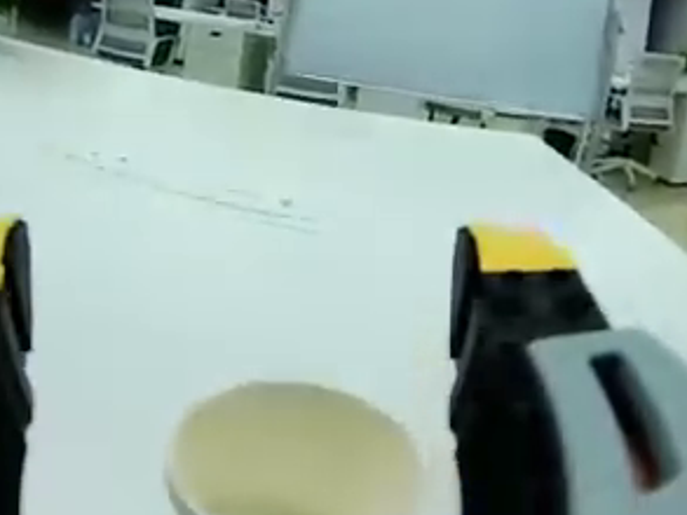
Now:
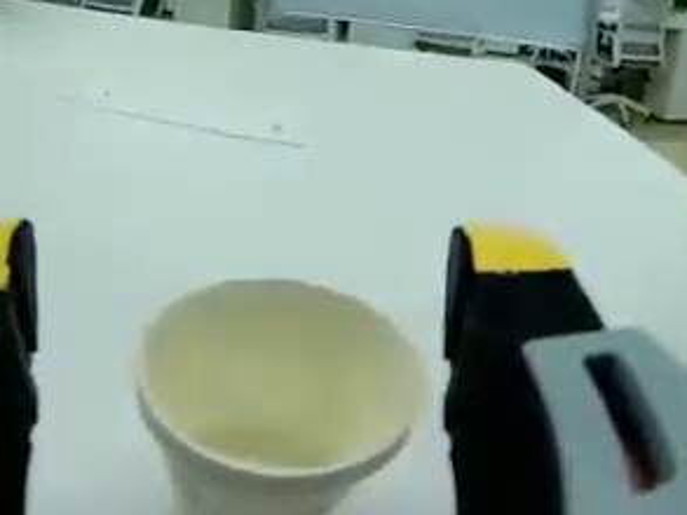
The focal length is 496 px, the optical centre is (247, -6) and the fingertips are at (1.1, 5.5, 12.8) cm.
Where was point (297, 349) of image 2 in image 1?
[303, 448]
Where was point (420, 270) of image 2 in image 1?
[423, 352]
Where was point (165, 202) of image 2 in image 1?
[172, 275]
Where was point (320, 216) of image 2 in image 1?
[324, 296]
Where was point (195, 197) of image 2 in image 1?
[202, 273]
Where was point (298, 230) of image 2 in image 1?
[303, 311]
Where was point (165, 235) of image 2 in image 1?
[173, 310]
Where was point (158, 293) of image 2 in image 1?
[169, 368]
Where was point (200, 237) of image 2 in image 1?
[208, 314]
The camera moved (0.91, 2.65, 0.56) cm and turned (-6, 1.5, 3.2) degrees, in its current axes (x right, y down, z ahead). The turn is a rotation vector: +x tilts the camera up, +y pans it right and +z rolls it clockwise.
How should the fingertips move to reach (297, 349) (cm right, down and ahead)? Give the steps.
In image 1: (303, 448)
Lens distortion: too large to triangulate
Depth ≈ 11.1 cm
Right of the camera ≈ 1.4 cm
Down from the camera ≈ 9.9 cm
Offset = (right, down, depth) - fingertips = (1.4, 9.9, 11.1) - (1.1, 5.5, 12.8) = (0.3, 4.4, -1.7) cm
Between the fingers? no
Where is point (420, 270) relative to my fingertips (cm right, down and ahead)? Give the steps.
In image 1: (423, 352)
Lens distortion: too large to triangulate
Depth ≈ 27.5 cm
Right of the camera ≈ 11.4 cm
Down from the camera ≈ 18.2 cm
Offset = (right, down, depth) - fingertips = (11.4, 18.2, 27.5) - (1.1, 5.5, 12.8) = (10.3, 12.7, 14.7) cm
Between the fingers? no
